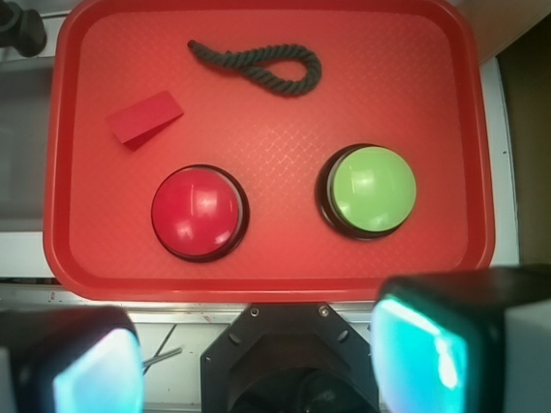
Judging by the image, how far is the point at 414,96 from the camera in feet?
1.046

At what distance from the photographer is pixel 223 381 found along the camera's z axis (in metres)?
0.255

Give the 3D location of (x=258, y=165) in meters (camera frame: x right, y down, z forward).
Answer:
(-0.016, -0.038, 0.302)

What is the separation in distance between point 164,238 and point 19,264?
0.157 m

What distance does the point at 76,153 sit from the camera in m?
0.293

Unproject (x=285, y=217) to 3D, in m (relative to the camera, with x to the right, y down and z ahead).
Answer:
(0.009, 0.010, 0.299)

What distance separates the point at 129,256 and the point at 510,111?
41.0 centimetres

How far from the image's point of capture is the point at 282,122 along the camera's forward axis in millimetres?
308

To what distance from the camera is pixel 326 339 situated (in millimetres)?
269

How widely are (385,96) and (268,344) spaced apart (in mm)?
256

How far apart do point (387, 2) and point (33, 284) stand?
1.476ft

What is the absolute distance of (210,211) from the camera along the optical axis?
0.264 m

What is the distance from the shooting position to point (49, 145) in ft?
0.921

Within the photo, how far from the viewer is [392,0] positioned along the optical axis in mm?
317

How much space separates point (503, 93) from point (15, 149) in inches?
19.98

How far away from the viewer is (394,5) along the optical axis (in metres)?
0.320

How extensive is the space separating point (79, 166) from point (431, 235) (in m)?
0.342

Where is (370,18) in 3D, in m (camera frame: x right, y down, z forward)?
(0.098, -0.193, 0.324)
